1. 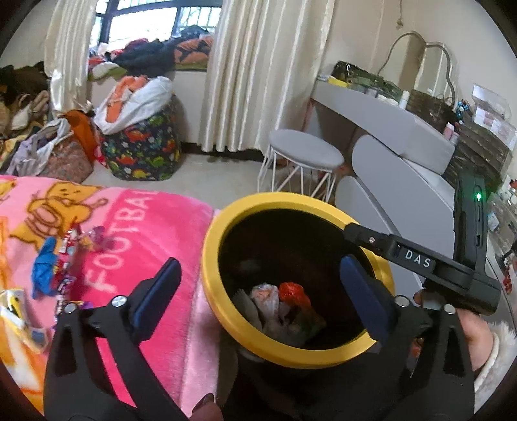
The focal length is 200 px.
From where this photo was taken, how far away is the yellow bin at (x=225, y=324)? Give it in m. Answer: 0.157 m.
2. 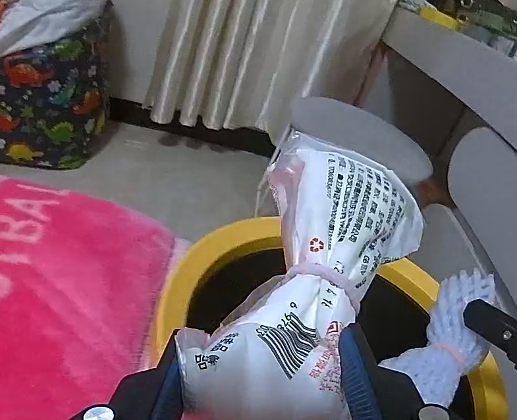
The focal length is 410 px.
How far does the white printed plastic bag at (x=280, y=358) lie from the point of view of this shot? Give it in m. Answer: 0.110 m.
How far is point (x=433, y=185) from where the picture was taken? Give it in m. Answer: 0.900 m.
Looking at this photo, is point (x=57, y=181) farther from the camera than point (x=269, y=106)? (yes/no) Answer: No.
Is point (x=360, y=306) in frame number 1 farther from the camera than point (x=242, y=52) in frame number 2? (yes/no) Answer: No.
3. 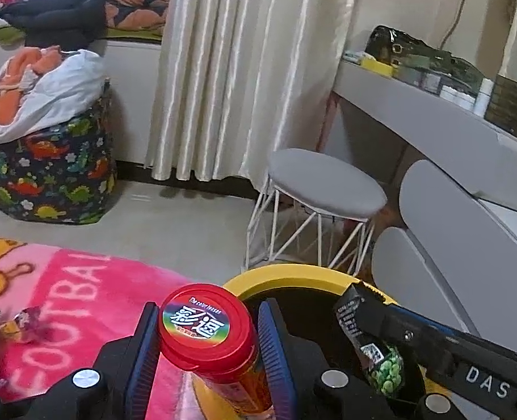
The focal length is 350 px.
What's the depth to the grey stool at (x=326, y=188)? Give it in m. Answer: 0.873 m.
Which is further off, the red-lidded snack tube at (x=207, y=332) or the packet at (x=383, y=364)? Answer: The packet.
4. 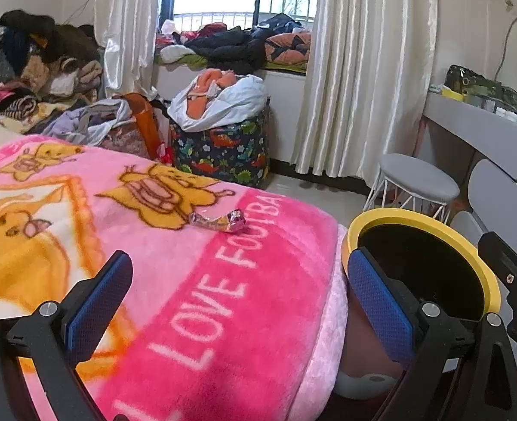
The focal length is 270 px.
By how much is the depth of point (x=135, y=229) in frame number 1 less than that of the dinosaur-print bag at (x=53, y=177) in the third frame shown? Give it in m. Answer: 0.755 m.
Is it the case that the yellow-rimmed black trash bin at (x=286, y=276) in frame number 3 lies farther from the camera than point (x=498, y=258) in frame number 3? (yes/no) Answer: No.
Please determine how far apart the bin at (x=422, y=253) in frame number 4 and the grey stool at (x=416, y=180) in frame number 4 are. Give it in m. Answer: 0.503 m.
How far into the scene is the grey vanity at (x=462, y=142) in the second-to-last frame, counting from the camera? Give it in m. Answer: 0.635 m.
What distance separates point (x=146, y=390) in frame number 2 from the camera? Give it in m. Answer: 0.085 m.
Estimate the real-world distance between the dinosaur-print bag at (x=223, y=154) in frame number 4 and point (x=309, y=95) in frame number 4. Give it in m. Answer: 0.535 m.
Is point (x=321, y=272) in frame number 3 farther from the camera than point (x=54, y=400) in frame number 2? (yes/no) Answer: Yes.
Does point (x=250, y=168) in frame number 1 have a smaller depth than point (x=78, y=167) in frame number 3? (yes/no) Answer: No.
